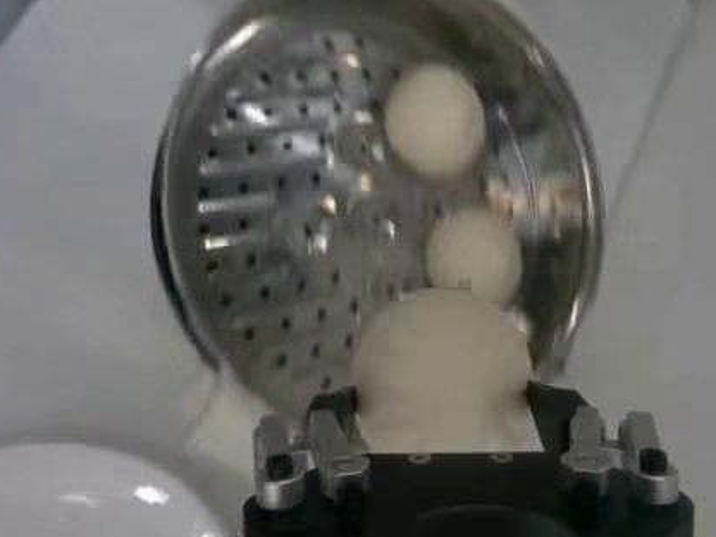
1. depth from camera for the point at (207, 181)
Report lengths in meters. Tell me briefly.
About 0.367 m.
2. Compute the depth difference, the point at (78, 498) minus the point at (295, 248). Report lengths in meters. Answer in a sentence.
The point at (78, 498) is farther by 0.069 m.
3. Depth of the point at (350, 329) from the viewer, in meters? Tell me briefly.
Estimated at 0.399 m.
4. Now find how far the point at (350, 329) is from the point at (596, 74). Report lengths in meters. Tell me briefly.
Close to 0.511 m.
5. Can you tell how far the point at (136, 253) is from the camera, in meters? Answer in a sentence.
The camera is 0.493 m from the point at (136, 253).
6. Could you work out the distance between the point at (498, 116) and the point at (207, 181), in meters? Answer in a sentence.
It comes to 0.227 m.
